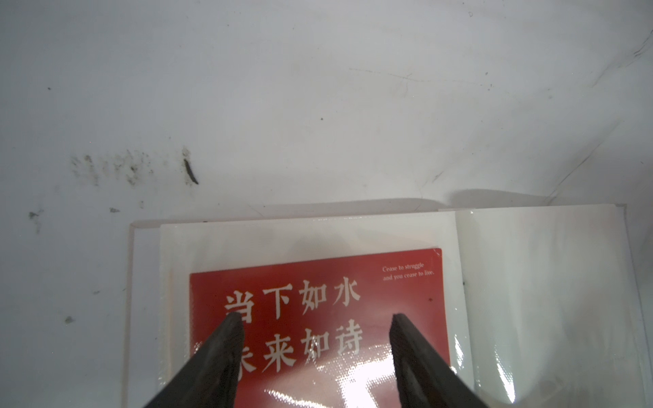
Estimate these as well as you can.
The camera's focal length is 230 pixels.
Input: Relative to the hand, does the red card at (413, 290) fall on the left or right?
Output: The red card at (413, 290)? right.
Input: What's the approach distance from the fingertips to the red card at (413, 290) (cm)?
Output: Something like 3.7 centimetres.
